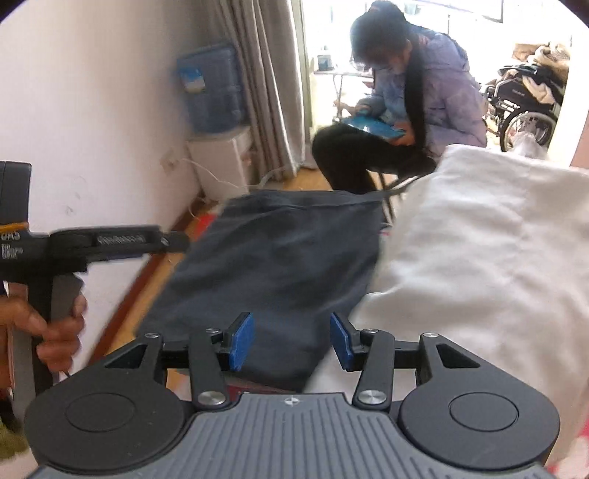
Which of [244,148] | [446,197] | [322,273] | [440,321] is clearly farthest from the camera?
[244,148]

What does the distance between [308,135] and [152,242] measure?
57.56 inches

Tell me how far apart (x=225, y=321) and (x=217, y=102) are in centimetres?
103.3

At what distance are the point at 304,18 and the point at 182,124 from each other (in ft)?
2.648

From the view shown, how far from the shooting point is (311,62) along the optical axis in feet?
4.048

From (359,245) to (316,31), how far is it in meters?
1.589

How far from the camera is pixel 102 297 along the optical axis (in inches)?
35.95

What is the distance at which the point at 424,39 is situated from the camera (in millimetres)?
524

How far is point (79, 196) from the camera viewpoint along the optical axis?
2.319ft

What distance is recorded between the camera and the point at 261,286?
0.287m

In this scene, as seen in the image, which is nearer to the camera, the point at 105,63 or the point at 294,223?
the point at 294,223

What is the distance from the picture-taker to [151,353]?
72 mm

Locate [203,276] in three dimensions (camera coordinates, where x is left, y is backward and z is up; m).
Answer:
(0.106, -0.312, -0.026)

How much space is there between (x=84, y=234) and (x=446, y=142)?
831 millimetres

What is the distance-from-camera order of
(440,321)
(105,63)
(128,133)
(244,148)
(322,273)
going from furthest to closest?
(244,148) > (128,133) > (105,63) > (322,273) > (440,321)

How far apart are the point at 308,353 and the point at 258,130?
1149 millimetres

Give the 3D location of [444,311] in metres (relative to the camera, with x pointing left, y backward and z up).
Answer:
(-0.094, -0.151, -0.035)

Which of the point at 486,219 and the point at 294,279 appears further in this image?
the point at 294,279

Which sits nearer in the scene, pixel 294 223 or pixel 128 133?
pixel 294 223

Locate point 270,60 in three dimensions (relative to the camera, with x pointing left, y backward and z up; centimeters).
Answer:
(9.7, -92.7, 79.6)

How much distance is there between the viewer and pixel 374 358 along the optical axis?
74mm

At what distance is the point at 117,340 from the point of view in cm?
98.5

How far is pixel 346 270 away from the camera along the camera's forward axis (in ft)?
0.878
